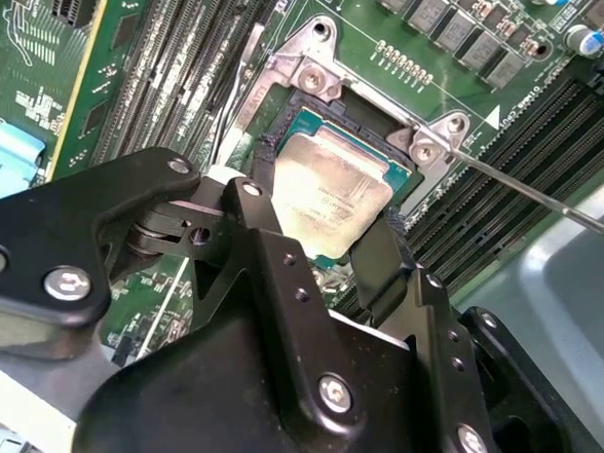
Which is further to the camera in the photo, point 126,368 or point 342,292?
point 342,292

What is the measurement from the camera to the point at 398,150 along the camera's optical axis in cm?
14.5

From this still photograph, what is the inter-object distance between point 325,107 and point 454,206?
6.3 centimetres

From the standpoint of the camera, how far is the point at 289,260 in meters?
0.086

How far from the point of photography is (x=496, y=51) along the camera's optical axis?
0.125 meters

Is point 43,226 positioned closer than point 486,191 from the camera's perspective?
Yes

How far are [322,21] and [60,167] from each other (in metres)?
0.091

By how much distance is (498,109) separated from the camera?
5.45 inches

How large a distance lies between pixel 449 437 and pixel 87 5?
5.56 inches

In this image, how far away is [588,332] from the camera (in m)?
0.139

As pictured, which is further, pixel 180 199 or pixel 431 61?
pixel 431 61

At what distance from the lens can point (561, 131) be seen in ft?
0.459

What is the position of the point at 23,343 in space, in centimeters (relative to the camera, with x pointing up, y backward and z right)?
(-1.7, -5.6, -4.0)

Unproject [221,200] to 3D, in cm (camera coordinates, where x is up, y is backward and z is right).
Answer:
(0.7, -11.0, -2.2)

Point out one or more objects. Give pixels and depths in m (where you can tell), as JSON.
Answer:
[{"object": "silver-grey cpu", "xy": [333, 191], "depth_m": 0.144}, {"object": "thin wire locking lever", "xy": [518, 186]}]

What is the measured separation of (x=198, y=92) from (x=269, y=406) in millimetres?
106

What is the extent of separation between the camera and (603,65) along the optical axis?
0.119m

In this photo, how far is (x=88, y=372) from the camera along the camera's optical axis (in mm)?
61
